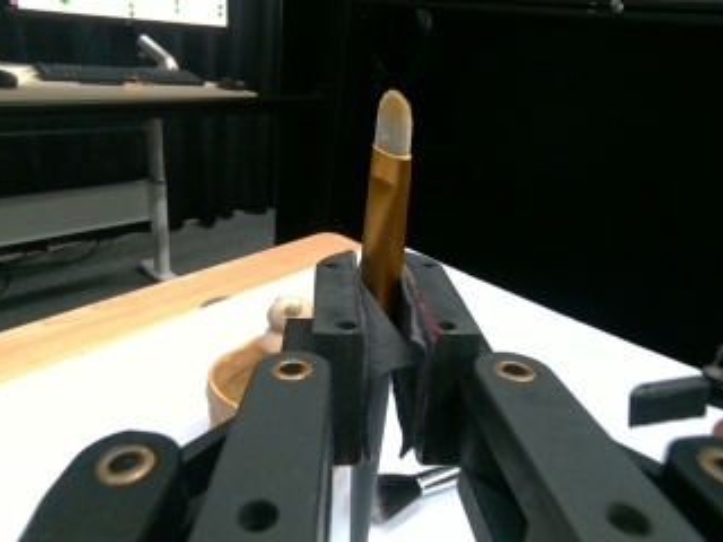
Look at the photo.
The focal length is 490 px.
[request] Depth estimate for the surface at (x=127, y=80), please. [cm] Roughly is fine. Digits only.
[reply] 128
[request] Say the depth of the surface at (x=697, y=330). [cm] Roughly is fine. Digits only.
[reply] 106
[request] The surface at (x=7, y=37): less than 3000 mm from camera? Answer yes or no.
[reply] yes
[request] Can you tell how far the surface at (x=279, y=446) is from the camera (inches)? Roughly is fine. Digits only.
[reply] 2
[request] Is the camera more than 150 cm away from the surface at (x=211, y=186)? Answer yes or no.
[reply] yes
